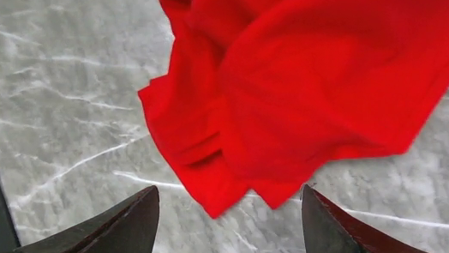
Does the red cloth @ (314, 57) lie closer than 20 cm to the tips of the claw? yes
